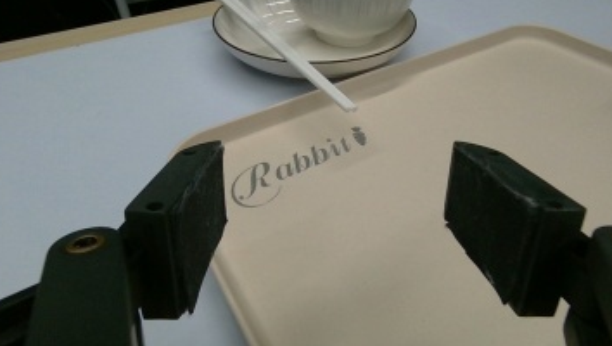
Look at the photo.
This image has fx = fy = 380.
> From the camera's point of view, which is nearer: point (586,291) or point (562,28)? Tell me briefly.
Comparing how far point (586,291) and point (562,28) are from the camera, the nearer is point (586,291).
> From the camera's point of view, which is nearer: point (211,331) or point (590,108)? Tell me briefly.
Comparing how far point (211,331) and point (590,108) are from the camera, the nearer is point (211,331).
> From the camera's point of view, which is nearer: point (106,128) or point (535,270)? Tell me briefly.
Comparing how far point (106,128) and point (535,270) are from the camera, the nearer is point (535,270).
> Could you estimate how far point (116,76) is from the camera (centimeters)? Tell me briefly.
Measured from the camera, point (116,76) is 31.5cm away.
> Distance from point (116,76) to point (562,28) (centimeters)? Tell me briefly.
The distance of point (562,28) from point (116,76) is about 44.7cm.
